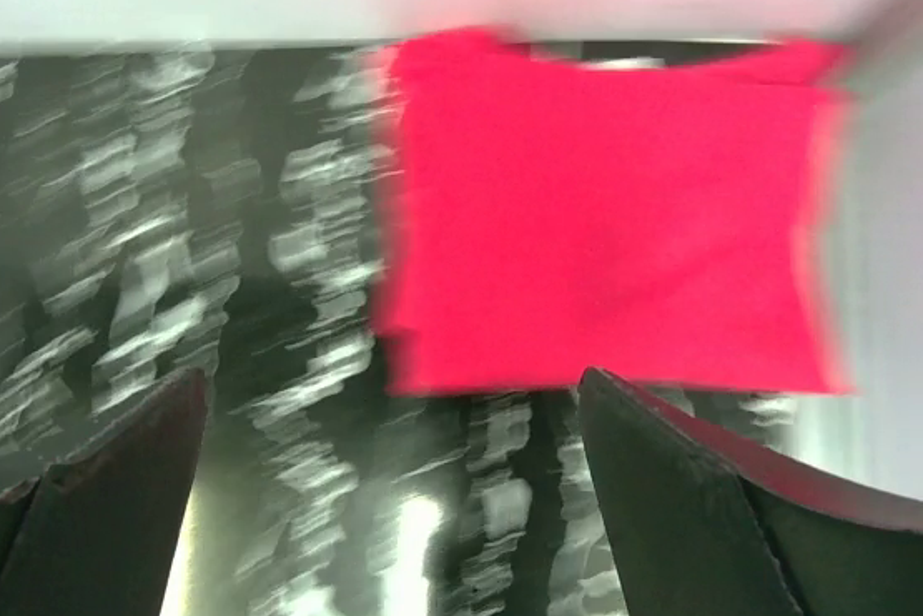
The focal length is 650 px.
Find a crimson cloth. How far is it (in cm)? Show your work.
Location: (584, 217)
Endpoints: (382, 211), (821, 209)
Apparent span = sqrt((821 - 382)**2 + (211 - 209)**2) = 439 px
Real span ~ 25.6 cm
Depth = focal length * real span / apparent span = 650 * 25.6 / 439 = 37.9 cm
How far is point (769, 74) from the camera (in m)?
0.38
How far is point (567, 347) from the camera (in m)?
0.37
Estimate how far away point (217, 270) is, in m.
0.41
